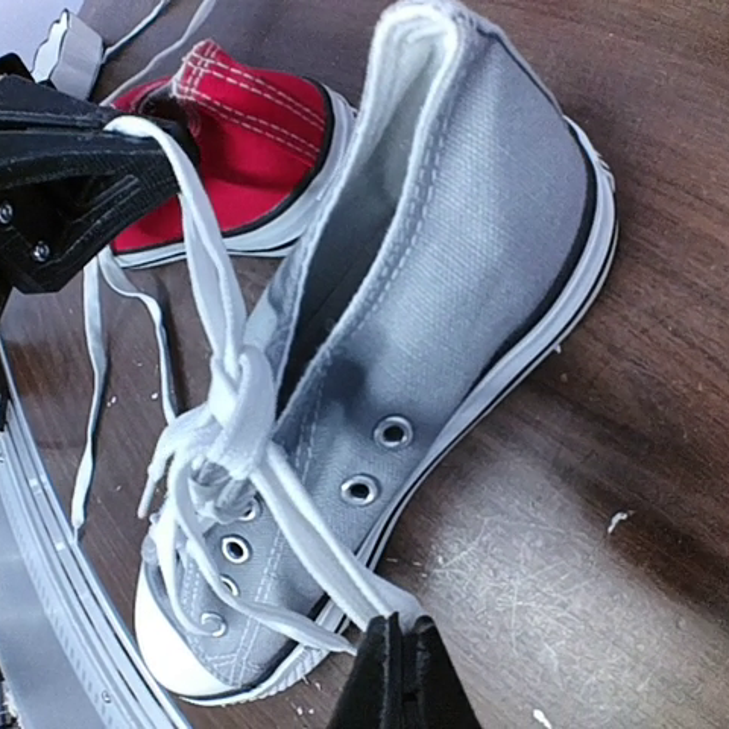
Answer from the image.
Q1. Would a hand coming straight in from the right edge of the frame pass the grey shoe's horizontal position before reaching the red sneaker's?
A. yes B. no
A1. A. yes

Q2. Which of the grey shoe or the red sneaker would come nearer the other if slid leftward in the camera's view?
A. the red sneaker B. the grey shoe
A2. B. the grey shoe

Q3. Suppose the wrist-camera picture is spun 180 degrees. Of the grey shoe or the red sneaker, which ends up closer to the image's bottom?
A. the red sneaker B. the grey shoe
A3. A. the red sneaker

